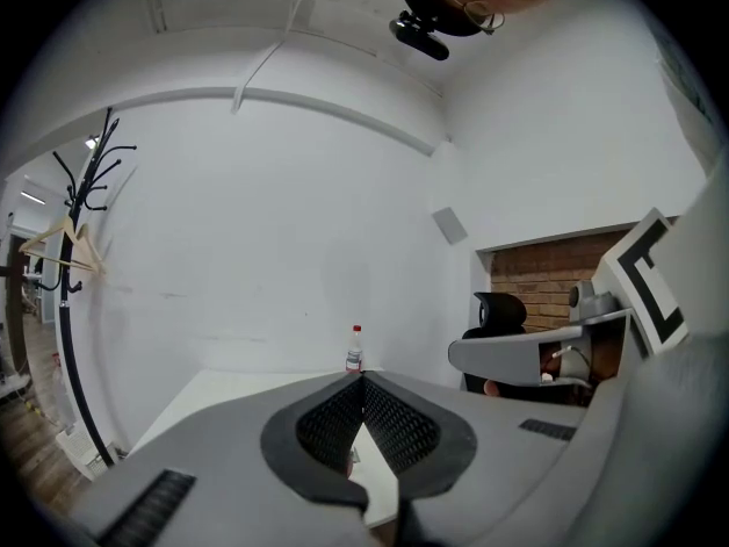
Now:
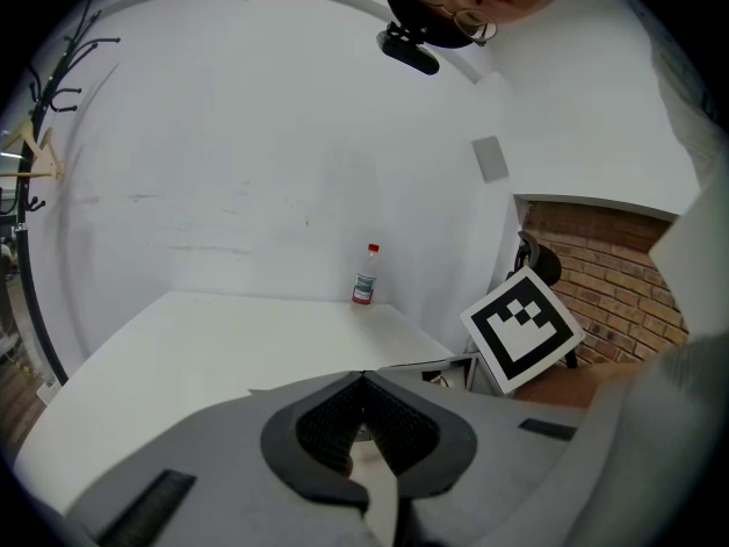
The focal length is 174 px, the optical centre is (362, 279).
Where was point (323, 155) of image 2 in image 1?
[311, 261]
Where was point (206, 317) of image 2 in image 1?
[236, 392]
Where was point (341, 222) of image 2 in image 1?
[331, 310]
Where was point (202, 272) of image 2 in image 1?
[227, 355]
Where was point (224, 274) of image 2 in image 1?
[245, 357]
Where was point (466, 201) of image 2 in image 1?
[433, 267]
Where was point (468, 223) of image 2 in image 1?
[439, 284]
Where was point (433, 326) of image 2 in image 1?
[425, 379]
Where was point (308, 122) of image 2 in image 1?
[296, 236]
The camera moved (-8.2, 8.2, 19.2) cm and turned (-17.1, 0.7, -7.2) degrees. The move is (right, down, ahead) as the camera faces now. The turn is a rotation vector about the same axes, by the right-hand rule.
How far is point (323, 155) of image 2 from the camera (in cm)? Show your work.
Same point in image 1: (311, 261)
Lens distortion: too large to triangulate
Estimated depth ≈ 49.4 cm
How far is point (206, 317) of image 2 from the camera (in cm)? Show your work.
Same point in image 1: (236, 392)
Lens distortion: too large to triangulate
Estimated depth ≈ 34.8 cm
